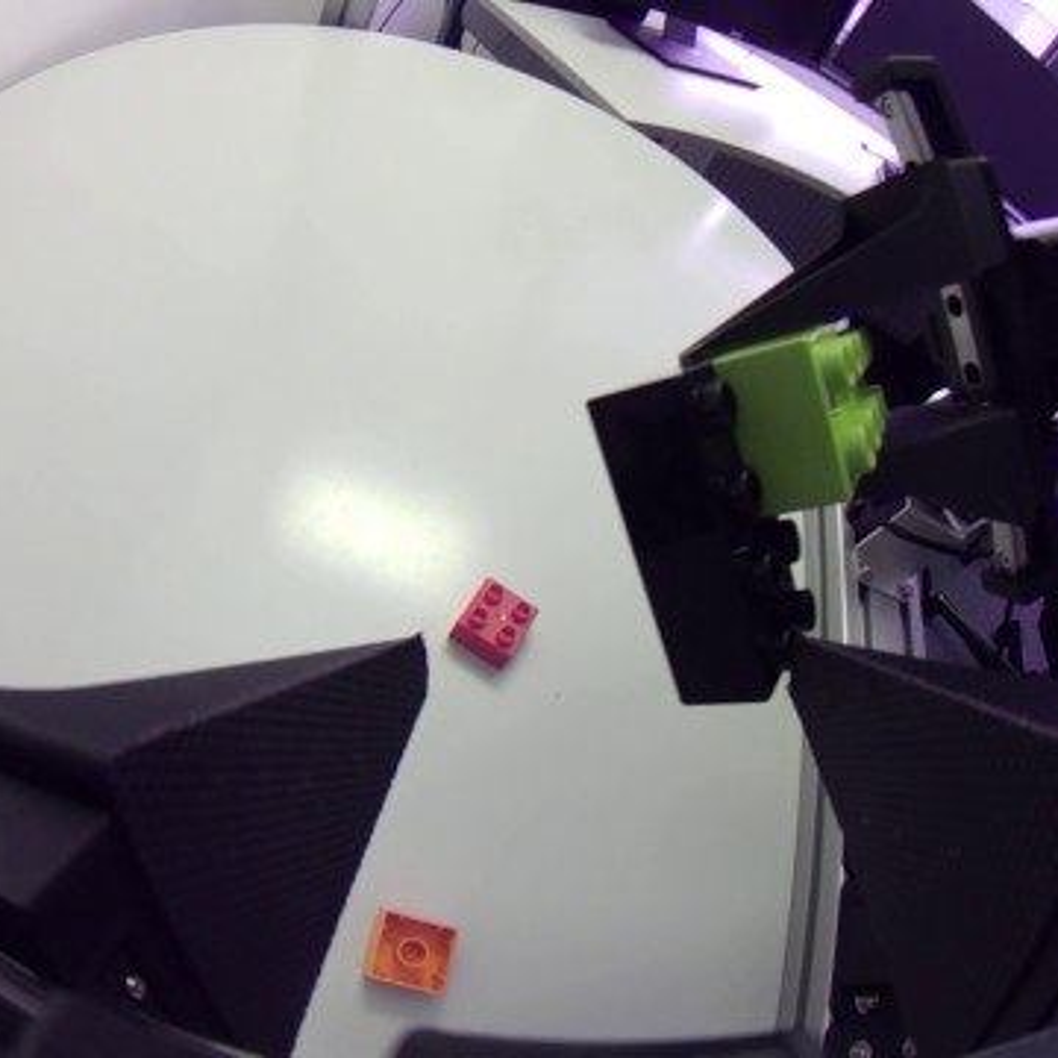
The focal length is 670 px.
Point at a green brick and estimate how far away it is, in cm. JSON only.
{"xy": [806, 412], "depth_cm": 11.3}
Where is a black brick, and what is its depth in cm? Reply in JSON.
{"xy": [706, 545], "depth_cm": 11.4}
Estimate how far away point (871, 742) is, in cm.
8.1
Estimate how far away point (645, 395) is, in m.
0.111
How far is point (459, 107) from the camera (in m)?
0.647
